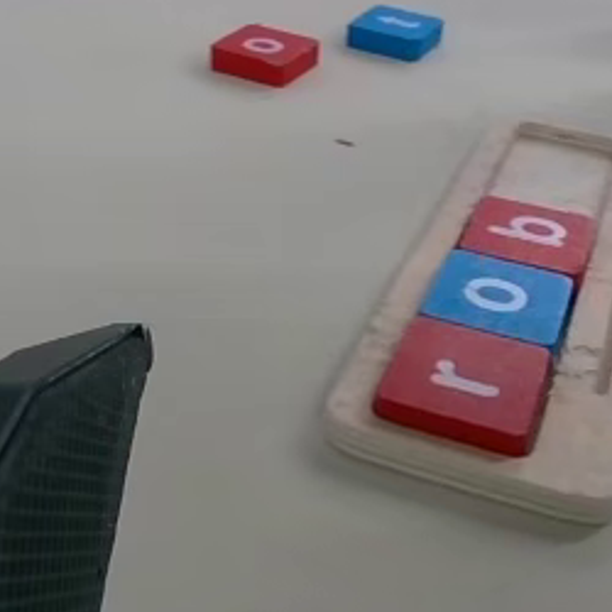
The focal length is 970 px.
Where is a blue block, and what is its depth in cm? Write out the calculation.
Position in the image: (478, 292)
Opposite edges: (434, 279), (567, 314)
Size in pixels = √((567 - 434)² + (314 - 279)²) = 138 px
True size ≈ 3.3 cm
Depth = focal length · true size / size in pixels = 970 · 3.3 / 138 = 23.2 cm
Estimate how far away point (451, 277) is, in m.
0.239
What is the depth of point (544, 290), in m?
0.239
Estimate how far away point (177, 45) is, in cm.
38.6
